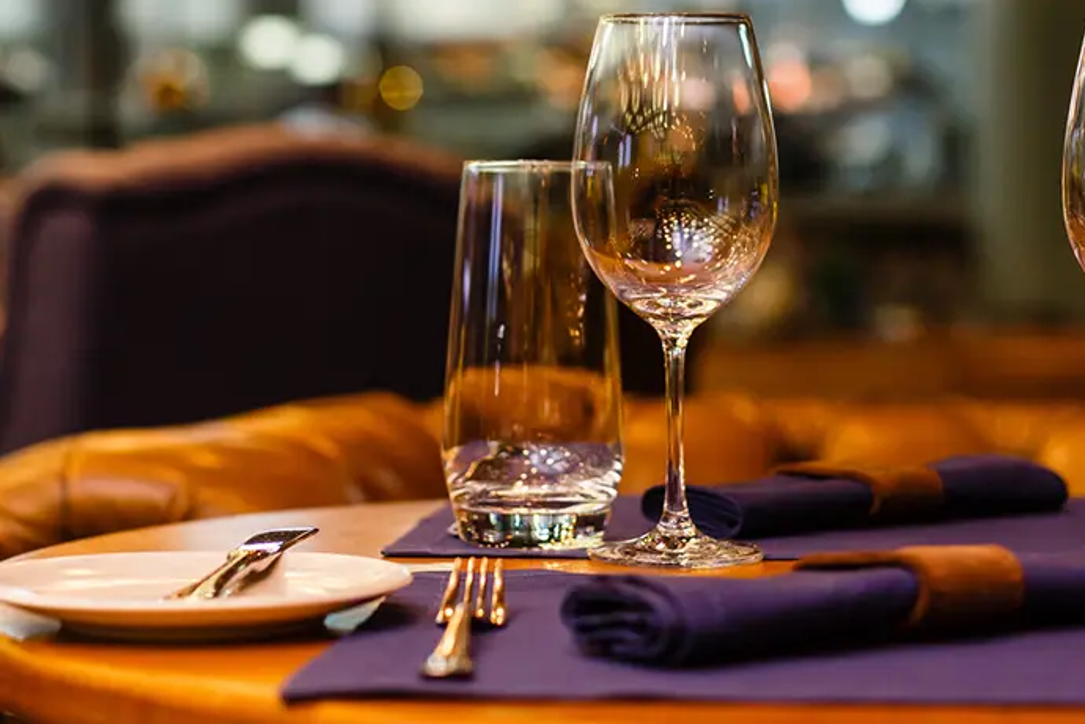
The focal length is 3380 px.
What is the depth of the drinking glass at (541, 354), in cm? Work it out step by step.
Opposite edges: (531, 160), (531, 549)
True size across the line of sight: about 16.2 cm
Size in pixels = 549 - 160 = 389 px
Depth = focal length * true size / size in pixels = 3380 * 16.2 / 389 = 140.8 cm
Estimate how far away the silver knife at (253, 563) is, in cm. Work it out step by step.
Opposite edges: (172, 597), (318, 529)
True size across the line of sight: about 6.0 cm
Size in pixels = sqrt((318 - 172)^2 + (597 - 529)^2) = 161 px
Depth = focal length * true size / size in pixels = 3380 * 6.0 / 161 = 126.0 cm
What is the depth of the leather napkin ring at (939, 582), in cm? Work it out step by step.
Opposite edges: (793, 569), (1023, 569)
True size across the line of sight: about 8.1 cm
Size in pixels = 1023 - 793 = 230 px
Depth = focal length * true size / size in pixels = 3380 * 8.1 / 230 = 119.0 cm
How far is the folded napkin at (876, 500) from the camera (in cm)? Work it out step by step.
Opposite edges: (689, 511), (1061, 476)
True size across the line of sight: about 16.2 cm
Size in pixels = sqrt((1061 - 689)^2 + (511 - 476)^2) = 374 px
Depth = focal length * true size / size in pixels = 3380 * 16.2 / 374 = 146.4 cm
